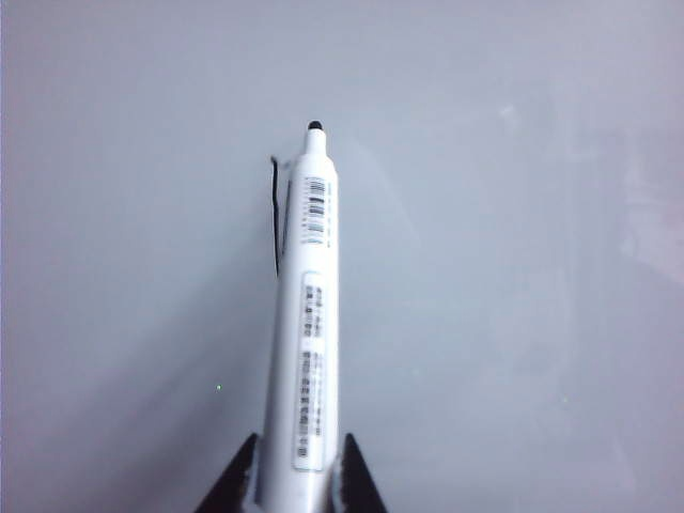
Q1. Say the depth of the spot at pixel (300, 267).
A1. 107 mm

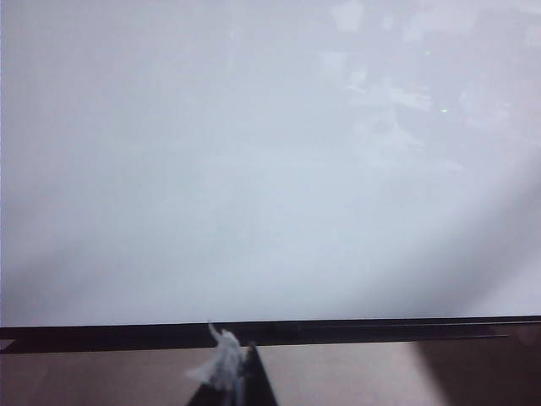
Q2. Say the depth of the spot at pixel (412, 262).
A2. 466 mm

